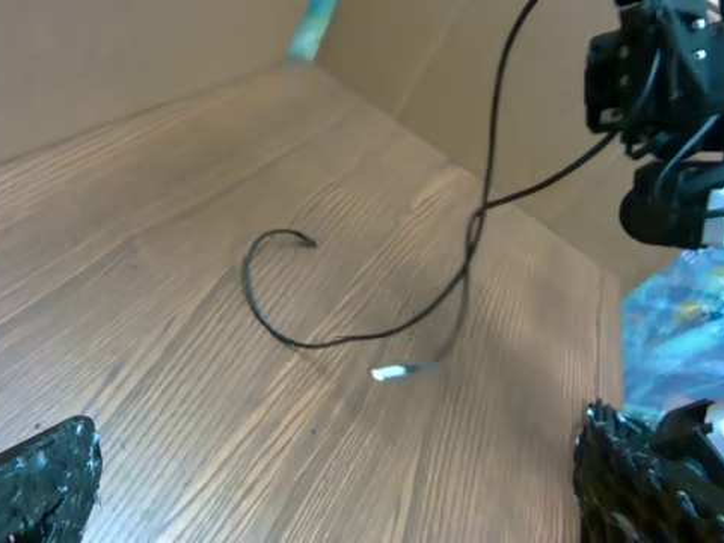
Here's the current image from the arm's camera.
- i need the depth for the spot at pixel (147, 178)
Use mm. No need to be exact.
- 591 millimetres
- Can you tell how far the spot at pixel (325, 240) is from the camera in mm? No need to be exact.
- 668 millimetres
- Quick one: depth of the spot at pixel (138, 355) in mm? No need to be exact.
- 443 millimetres
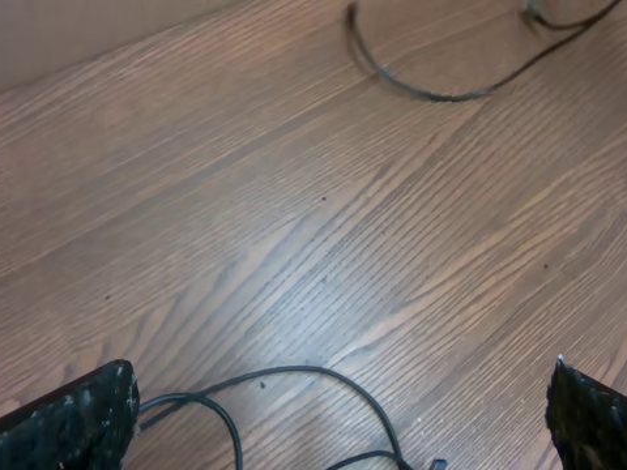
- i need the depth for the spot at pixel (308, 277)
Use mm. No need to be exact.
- 382 millimetres
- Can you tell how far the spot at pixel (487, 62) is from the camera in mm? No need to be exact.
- 498 millimetres
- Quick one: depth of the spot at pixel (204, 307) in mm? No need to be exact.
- 364 millimetres
